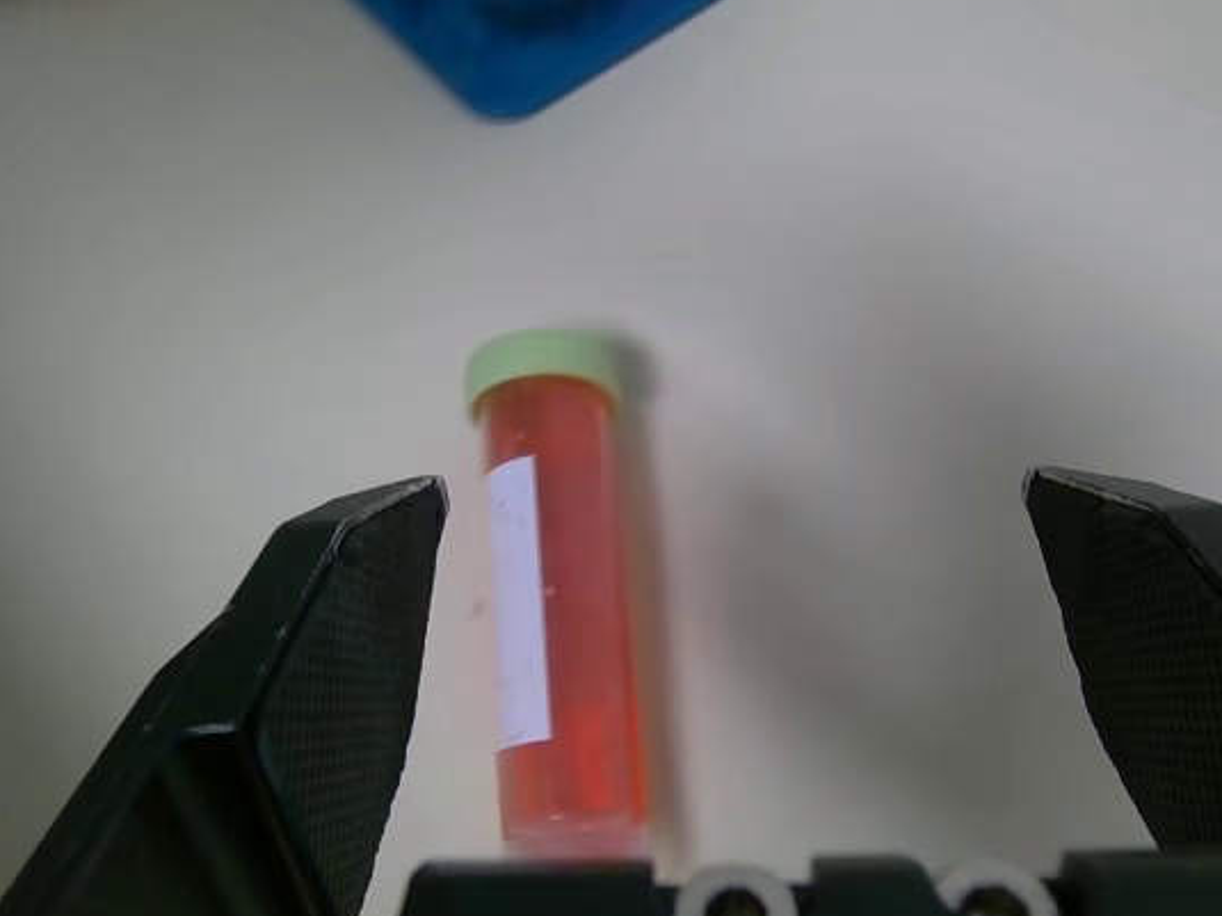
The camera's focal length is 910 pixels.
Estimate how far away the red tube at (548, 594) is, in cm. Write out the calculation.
True size ≈ 2.8 cm
Edge pixels: (492, 599), (629, 589)
Size in the image = √((629 − 492)² + (599 − 589)²) = 137 px
Distance from the camera = focal length × true size ÷ size in the image = 910 × 2.8 ÷ 137 = 18.6 cm
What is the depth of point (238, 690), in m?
0.061
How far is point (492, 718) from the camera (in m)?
0.185
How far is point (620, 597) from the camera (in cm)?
18.1
